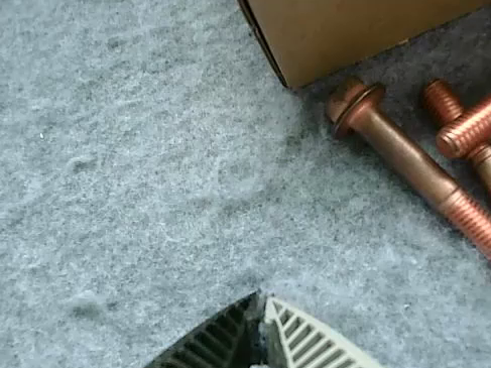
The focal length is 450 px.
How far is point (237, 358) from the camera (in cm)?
11.0
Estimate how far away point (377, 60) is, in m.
0.148
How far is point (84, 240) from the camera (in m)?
0.163
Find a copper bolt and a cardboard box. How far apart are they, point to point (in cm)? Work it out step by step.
Copper bolt: pixel (353, 106), depth ≈ 13.4 cm
Cardboard box: pixel (310, 36), depth ≈ 12.3 cm
Difference across the image ≈ 2.1 cm
Depth difference = 13.4 - 12.3 = 1.1 cm
Total distance = √(difference across the image² + depth difference²) = √(2.1² + 1.1²) = 2.4 cm
